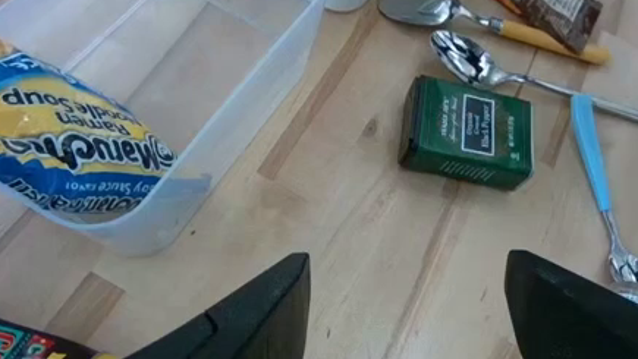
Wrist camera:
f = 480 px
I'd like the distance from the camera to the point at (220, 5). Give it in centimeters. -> 35.1 cm
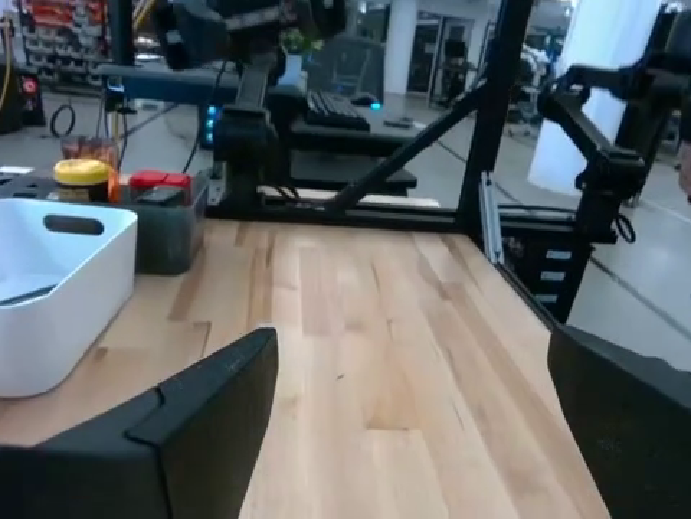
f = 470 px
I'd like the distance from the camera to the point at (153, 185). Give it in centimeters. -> 55.9 cm
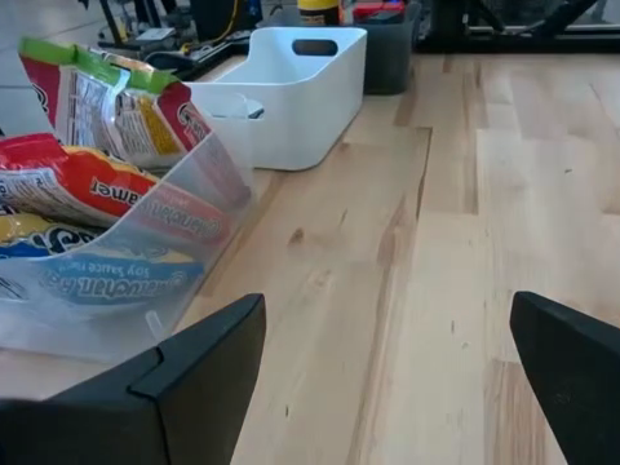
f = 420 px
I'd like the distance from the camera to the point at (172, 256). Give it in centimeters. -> 25.6 cm
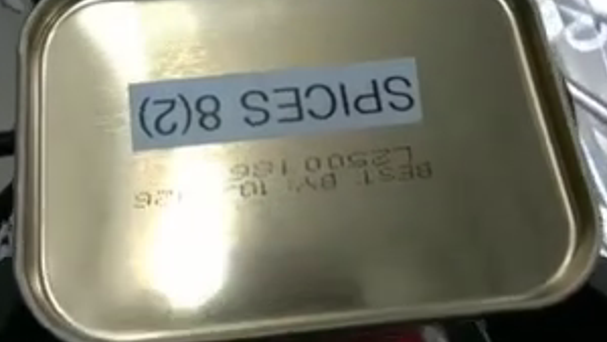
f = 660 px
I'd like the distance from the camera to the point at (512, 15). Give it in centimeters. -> 8.0 cm
